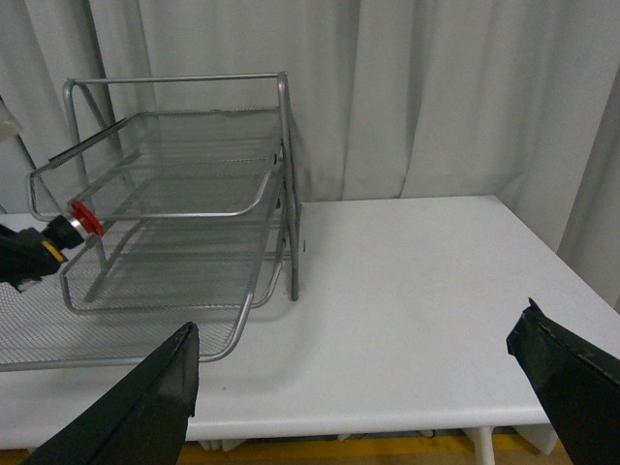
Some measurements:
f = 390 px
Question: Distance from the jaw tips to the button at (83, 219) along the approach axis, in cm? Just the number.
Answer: 22.9

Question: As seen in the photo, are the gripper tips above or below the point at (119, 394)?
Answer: above

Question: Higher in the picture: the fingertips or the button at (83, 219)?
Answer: the button at (83, 219)

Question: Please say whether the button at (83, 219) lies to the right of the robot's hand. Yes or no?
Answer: no

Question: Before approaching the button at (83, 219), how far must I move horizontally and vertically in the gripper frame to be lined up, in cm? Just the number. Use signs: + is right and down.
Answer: (-21.2, 8.8)

